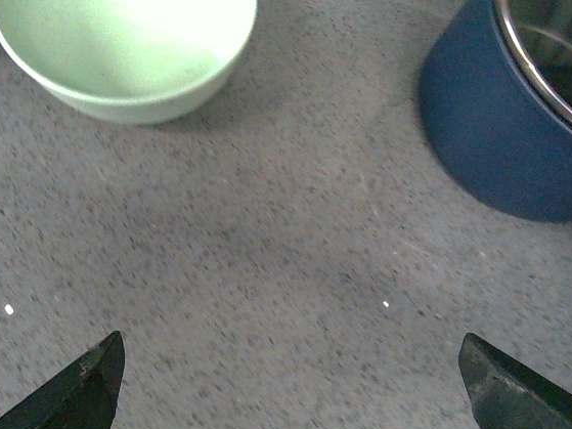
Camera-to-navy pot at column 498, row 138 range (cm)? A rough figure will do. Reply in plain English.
Around 22 cm.
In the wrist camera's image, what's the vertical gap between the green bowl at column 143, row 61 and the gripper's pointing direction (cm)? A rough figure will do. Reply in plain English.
4 cm up.
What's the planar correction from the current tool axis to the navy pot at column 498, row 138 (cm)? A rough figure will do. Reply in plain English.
The offset is 13 cm to the right and 1 cm up.
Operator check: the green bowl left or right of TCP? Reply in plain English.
Left, as far as I can tell.
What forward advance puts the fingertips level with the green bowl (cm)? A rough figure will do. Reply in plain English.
It's 21 cm.
